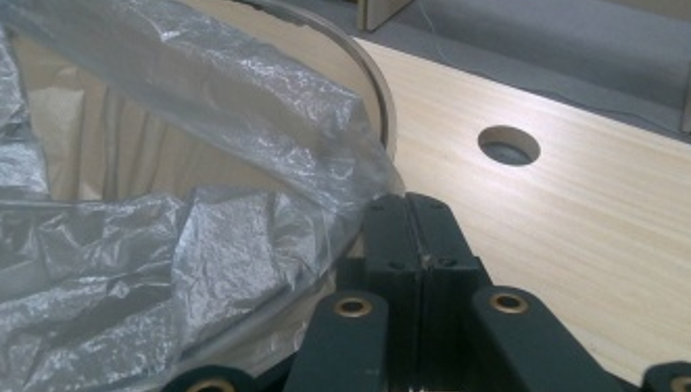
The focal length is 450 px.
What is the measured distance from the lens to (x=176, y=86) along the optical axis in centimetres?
17.1

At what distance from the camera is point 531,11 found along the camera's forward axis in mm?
1989

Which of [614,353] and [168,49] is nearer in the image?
[168,49]

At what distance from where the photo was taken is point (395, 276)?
0.257 feet

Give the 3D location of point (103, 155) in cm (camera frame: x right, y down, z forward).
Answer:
(-9.5, -1.6, 18.0)

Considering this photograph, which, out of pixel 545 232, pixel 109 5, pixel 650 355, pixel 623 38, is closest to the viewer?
pixel 109 5

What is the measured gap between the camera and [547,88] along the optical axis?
158.1 centimetres

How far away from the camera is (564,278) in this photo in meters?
0.28

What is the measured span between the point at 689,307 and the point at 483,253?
124mm

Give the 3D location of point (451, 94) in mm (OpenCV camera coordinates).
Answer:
(97, -92, 408)

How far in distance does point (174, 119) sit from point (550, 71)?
174.8 centimetres

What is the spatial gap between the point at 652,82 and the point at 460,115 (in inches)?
64.91

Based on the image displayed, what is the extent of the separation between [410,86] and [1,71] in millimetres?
315

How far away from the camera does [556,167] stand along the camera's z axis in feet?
1.13

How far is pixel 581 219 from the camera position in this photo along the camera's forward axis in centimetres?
30.7

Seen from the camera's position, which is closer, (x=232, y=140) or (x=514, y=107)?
(x=232, y=140)

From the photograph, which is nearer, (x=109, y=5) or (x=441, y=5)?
(x=109, y=5)

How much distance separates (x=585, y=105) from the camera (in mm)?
1512

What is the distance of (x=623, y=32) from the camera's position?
188.3 cm

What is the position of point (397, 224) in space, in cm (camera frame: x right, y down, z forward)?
(1.1, 0.6, 9.7)

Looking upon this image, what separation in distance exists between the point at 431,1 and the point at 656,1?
0.98 meters

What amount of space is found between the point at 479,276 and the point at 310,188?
0.08m

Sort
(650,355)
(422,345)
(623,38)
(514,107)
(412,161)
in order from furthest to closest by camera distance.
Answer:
(623,38) > (514,107) > (412,161) > (650,355) > (422,345)
